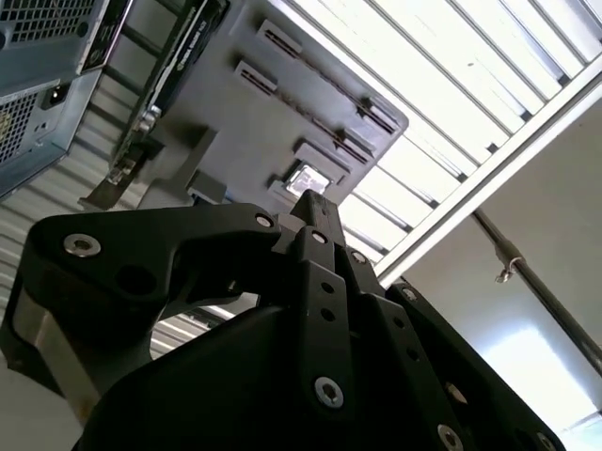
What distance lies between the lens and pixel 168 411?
0.181ft

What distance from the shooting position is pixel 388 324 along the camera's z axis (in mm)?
87

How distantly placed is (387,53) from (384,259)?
227 mm

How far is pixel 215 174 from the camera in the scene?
1.218ft

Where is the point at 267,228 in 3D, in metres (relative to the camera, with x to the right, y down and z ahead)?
(-0.010, 0.001, 0.110)

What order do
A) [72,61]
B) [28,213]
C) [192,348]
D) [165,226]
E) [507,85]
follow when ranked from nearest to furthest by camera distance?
[192,348] < [165,226] < [72,61] < [507,85] < [28,213]

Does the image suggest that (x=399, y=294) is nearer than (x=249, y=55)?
Yes

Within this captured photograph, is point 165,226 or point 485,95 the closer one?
point 165,226

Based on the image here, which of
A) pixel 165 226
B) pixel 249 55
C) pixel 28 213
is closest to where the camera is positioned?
pixel 165 226

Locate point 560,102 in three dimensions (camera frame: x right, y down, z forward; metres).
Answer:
(0.243, -0.114, 0.344)

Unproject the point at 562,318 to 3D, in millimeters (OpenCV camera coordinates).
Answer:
(317, 112, 444)

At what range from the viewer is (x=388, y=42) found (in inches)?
12.37

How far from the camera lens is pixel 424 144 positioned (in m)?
0.36

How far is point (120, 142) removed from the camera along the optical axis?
350mm

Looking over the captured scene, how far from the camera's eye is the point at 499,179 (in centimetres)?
38.5

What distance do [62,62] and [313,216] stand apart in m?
0.22

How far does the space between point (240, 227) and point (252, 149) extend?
0.27 meters

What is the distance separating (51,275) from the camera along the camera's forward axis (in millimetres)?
65

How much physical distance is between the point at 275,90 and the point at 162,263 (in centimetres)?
28.2

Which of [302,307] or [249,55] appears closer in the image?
[302,307]

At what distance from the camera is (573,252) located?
3.564 ft

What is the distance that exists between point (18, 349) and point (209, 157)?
0.30m

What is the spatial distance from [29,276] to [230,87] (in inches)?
11.45
